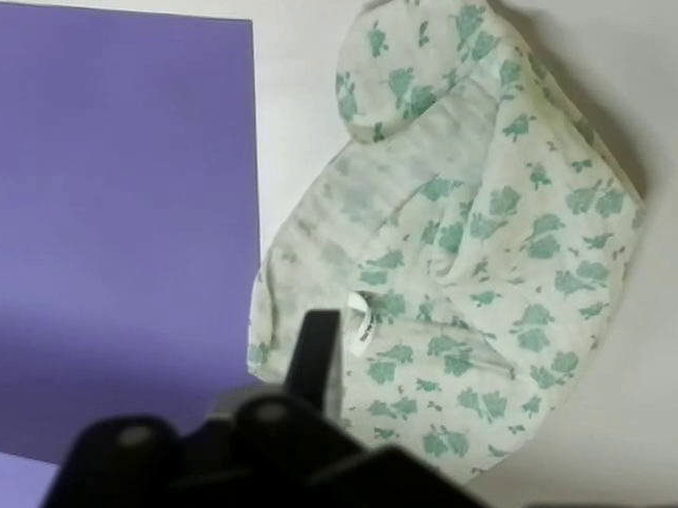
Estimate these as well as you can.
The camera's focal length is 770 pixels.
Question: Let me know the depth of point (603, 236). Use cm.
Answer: About 33.7 cm

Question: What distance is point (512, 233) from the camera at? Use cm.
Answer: About 33.6 cm

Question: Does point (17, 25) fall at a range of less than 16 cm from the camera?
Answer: No

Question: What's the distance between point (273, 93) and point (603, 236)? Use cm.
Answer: About 16.6 cm

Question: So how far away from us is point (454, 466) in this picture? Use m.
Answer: About 0.429 m

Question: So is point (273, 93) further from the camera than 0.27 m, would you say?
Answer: Yes

